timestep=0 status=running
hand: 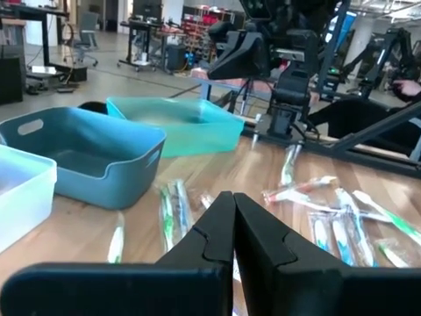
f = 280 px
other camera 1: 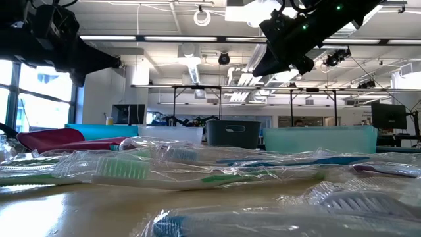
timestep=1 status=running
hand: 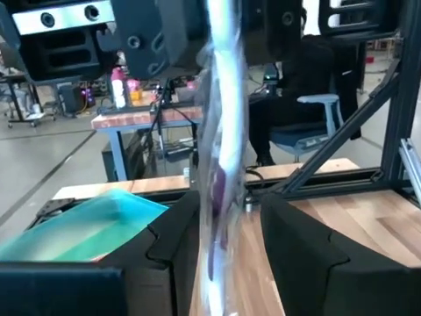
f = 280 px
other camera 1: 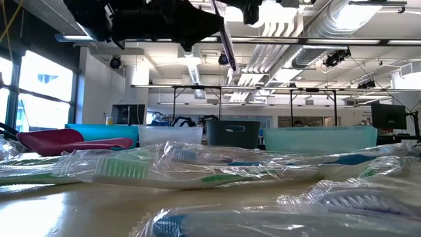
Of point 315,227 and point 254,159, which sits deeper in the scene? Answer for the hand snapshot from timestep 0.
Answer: point 254,159
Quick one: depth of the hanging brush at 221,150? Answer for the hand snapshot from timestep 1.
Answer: about 8.0cm
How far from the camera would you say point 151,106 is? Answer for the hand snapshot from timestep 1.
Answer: about 169.1cm
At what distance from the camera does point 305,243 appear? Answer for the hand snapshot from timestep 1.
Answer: about 7.0cm
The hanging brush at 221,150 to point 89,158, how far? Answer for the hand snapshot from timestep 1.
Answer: about 375.8cm
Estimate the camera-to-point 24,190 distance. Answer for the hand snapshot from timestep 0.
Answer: about 28.5cm
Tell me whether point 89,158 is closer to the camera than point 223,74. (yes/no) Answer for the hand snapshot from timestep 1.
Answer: no
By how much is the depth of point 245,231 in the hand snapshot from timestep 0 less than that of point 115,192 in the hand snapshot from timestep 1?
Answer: 47.9cm
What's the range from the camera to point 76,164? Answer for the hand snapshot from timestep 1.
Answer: about 335.8cm
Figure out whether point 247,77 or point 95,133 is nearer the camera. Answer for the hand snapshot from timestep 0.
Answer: point 247,77
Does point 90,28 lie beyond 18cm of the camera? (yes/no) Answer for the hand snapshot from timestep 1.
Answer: no
